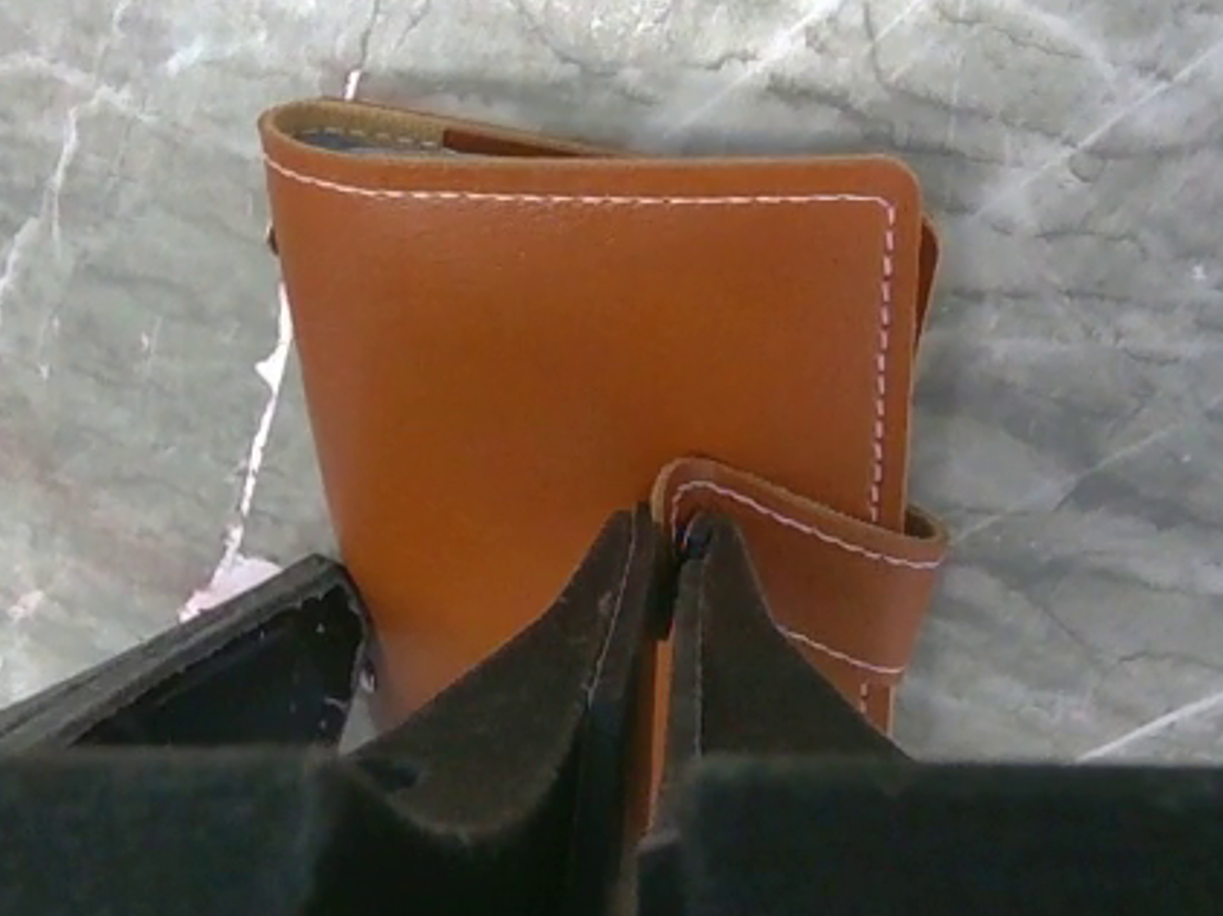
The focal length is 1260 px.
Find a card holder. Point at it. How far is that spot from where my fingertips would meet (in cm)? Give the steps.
Where the fingertips would meet: at (672, 538), depth ~ 14.9 cm
Card holder: at (610, 329), depth ~ 14.0 cm
Forward = object depth - fingertip depth = 14.0 - 14.9 = -0.9 cm
Right of the fingertips ~ -0.7 cm
Down from the fingertips ~ -2.4 cm
Distance = sqrt(forward**2 + right**2 + down**2) = sqrt((-0.9)**2 + (-0.7)**2 + (-2.4)**2) = 2.7 cm
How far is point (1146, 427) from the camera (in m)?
0.148
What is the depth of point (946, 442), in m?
0.155
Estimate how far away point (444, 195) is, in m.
0.134
